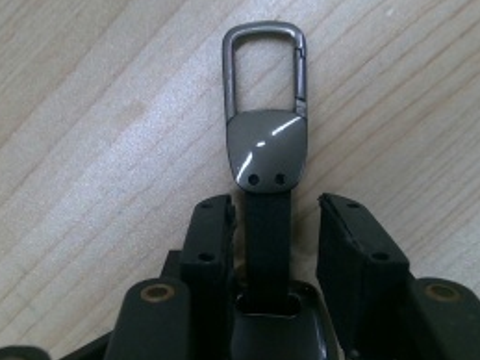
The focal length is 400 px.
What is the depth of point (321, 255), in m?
0.093
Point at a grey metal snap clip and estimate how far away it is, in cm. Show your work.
Location: (265, 132)
Opposite edges: (225, 107), (305, 105)
Apparent size = sqrt((305 - 225)**2 + (107 - 105)**2) = 80 px
True size ~ 2.1 cm
Depth = focal length * true size / apparent size = 400 * 2.1 / 80 = 10.5 cm
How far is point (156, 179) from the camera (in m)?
0.115
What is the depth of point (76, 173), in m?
0.116
